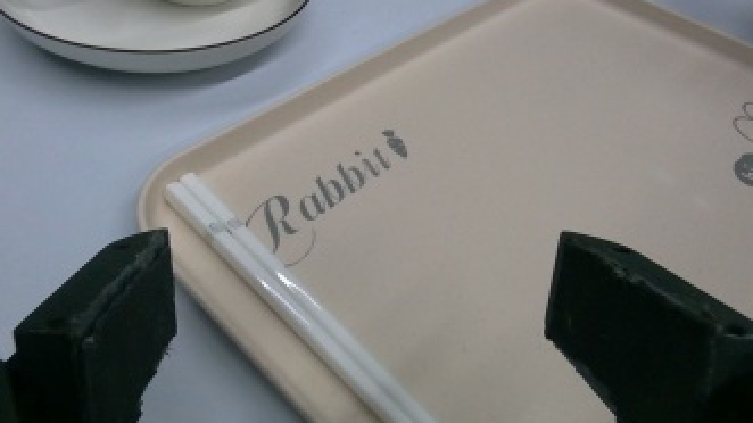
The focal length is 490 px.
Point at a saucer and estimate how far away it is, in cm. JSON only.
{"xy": [78, 5], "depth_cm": 28.5}
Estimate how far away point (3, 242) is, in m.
0.188
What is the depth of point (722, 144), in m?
0.269
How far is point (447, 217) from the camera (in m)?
0.216
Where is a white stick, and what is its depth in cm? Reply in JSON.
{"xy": [192, 198], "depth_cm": 20.6}
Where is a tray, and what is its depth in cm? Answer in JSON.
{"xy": [572, 112], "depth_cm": 27.6}
